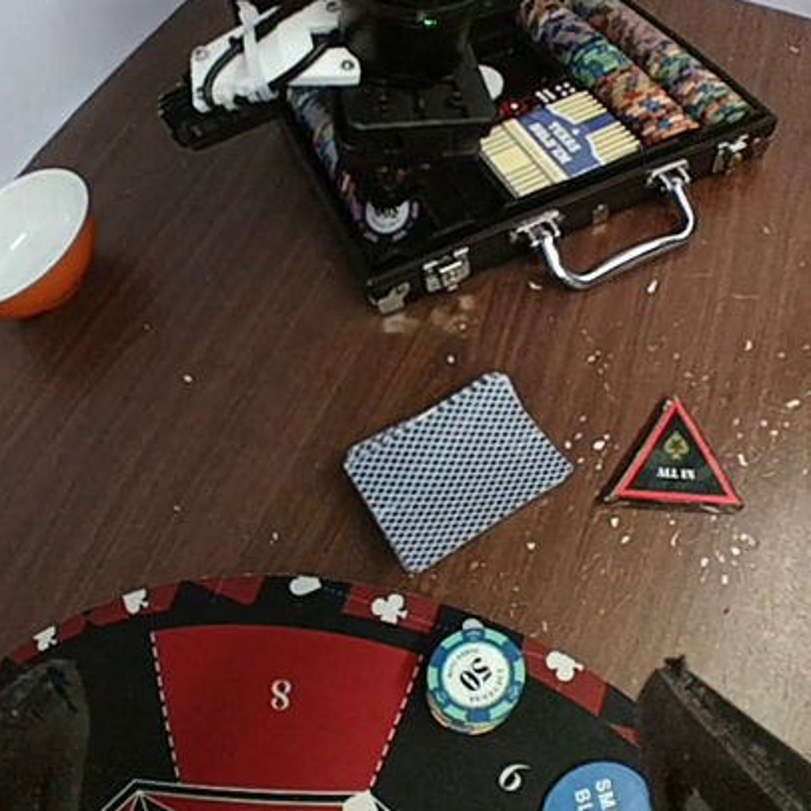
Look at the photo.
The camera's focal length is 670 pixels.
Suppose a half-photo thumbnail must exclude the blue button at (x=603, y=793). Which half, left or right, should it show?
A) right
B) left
B
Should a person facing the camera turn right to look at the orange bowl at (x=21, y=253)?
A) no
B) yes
B
